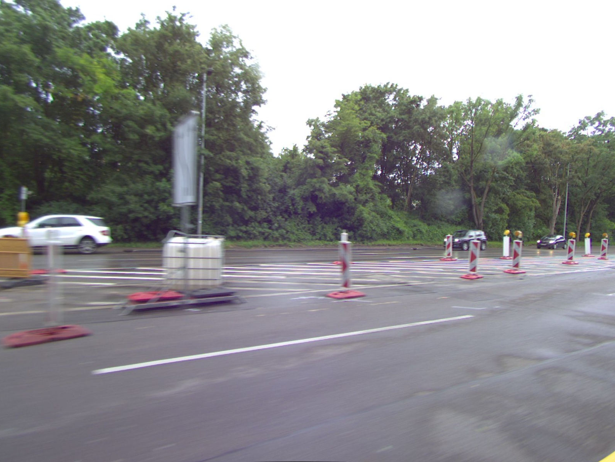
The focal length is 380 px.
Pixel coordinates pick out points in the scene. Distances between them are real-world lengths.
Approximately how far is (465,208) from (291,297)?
37683 mm

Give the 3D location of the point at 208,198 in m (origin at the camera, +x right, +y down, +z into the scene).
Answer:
(-6.20, -1.93, 23.71)

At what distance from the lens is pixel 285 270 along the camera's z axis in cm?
1231

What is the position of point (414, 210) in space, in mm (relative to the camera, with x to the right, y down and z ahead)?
(11011, -2003, 39214)

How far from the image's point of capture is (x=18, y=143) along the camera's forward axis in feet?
67.5

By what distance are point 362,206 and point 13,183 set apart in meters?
23.2

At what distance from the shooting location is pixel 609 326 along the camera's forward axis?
6423 millimetres

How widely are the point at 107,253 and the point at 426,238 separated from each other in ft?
89.8

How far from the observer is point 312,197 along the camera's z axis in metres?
30.8

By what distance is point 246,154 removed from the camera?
84.5ft

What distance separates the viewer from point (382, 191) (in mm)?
39330

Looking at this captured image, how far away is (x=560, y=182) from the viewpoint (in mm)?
54558

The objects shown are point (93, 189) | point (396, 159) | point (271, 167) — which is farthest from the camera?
point (396, 159)

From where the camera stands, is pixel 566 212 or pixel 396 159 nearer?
pixel 396 159

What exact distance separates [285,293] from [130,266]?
608 centimetres

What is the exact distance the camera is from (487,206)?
137ft

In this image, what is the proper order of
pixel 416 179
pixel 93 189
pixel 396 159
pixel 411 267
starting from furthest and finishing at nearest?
pixel 416 179
pixel 396 159
pixel 93 189
pixel 411 267

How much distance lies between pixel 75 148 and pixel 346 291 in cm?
1885

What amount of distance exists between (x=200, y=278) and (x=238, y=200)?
19970 millimetres

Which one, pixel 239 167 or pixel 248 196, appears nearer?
pixel 239 167

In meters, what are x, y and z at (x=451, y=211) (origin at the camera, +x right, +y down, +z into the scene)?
(15.31, -2.00, 40.63)

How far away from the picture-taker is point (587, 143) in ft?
164

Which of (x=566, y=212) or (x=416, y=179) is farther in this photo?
(x=566, y=212)
